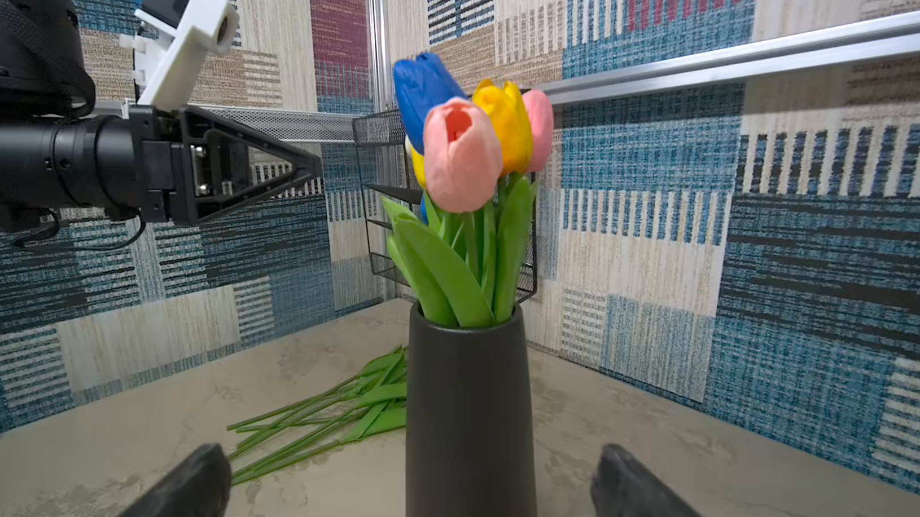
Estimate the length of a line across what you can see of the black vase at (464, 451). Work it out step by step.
Physical size ~ 7.7 cm
Opposite edges: (406, 451), (532, 451)
Size in the image = 532 - 406 = 126 px
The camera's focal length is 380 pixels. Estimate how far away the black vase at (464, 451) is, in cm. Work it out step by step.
Depth = focal length * physical size / size in the image = 380 * 7.7 / 126 = 23.2 cm
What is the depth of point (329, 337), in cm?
72.1
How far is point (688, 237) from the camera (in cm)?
48.7
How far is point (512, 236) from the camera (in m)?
0.200
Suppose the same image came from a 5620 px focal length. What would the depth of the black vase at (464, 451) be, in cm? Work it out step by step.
Depth = focal length * physical size / size in the image = 5620 * 7.7 / 126 = 343.4 cm
